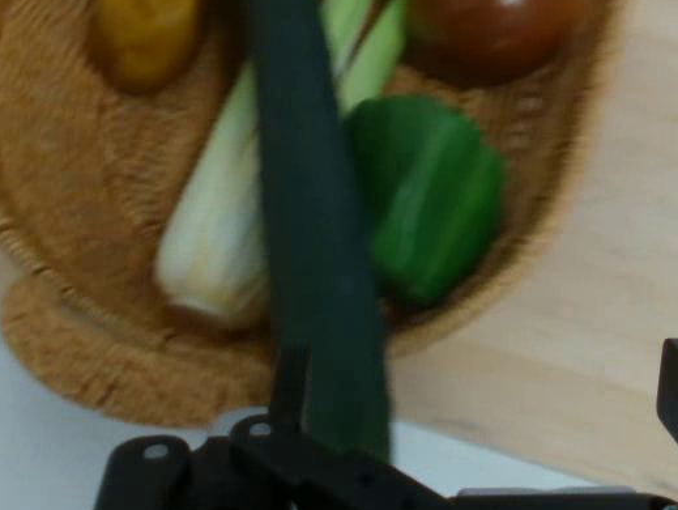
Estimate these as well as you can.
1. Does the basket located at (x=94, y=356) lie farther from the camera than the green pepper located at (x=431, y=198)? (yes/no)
no
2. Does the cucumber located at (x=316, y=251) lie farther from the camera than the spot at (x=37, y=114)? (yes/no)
no
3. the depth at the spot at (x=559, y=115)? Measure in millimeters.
362 millimeters
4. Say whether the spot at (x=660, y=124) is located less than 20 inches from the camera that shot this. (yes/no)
yes
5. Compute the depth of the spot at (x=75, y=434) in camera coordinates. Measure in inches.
14.3 inches
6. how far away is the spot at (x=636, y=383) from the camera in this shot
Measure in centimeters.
36.1 centimeters
